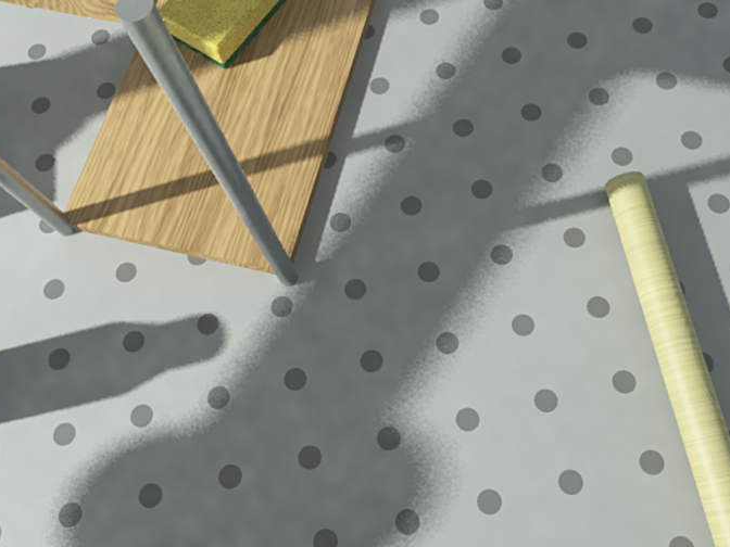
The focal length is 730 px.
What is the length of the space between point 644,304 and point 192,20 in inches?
14.10

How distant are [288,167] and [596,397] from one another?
0.249 m

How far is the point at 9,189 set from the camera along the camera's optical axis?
0.441 metres

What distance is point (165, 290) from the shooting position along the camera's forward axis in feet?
1.601

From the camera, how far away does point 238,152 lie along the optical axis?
19.93 inches

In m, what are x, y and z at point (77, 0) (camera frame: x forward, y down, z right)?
(0.243, -0.089, -0.094)

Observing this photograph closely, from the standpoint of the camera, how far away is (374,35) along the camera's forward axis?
542 mm

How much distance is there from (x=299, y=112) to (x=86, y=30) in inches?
7.46

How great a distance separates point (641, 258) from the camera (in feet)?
1.449

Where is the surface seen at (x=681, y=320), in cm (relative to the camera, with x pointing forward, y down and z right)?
(42.4, 2.8, 18.6)

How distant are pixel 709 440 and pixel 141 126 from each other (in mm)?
417

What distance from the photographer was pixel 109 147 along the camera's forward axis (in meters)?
0.517

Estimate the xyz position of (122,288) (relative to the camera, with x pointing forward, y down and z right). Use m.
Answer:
(0.491, 0.010, -0.161)

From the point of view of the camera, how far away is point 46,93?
55.0cm

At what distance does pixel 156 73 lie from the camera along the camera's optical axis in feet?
0.858

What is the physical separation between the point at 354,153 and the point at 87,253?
0.194 metres

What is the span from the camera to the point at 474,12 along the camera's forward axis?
54.1 cm

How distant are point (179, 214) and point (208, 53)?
12.0cm
